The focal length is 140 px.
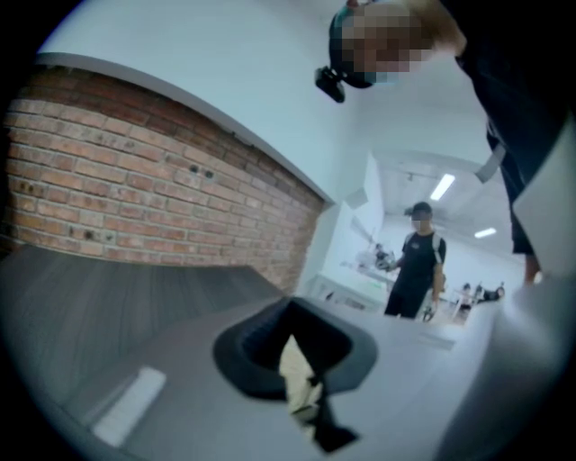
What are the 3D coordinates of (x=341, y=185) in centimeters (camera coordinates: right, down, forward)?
(49.2, -42.4, 119.5)

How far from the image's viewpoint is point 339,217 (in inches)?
47.52

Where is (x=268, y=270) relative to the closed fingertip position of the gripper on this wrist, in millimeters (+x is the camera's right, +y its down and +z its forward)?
(-158, 237, 849)

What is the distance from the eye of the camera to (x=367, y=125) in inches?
45.73

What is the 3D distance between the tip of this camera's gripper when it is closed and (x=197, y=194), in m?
0.602

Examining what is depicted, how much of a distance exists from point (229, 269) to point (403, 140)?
5.910 ft

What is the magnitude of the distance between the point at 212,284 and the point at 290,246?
67.6 centimetres

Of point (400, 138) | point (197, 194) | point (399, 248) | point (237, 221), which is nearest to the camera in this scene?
point (197, 194)

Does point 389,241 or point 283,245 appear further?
point 389,241

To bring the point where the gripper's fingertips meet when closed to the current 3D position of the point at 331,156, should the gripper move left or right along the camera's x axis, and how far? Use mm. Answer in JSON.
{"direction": "right", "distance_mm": 326}

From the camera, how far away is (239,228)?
2.318 ft

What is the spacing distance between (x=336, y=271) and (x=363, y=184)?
0.872m

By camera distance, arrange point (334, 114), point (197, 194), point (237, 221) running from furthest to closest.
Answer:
point (334, 114), point (237, 221), point (197, 194)

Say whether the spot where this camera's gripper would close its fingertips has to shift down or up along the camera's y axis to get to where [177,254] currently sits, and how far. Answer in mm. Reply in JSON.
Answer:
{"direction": "down", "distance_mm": 50}

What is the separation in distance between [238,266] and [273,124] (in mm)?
758

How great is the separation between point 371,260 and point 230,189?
7.541 feet

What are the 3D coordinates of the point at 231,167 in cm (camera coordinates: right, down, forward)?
(-27.4, -30.5, 58.4)

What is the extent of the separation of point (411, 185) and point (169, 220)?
447.9 cm

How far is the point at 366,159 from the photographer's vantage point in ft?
3.497

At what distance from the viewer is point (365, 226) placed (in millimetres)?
2414

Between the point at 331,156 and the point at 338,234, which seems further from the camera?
the point at 338,234

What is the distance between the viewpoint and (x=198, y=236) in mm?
552

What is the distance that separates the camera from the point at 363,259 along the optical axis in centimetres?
210.8

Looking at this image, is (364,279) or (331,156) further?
(364,279)

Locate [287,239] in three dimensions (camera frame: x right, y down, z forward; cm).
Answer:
(-1.3, 6.9, 102.5)

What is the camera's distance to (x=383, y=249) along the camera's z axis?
3.194 meters

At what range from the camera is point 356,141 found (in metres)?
1.136
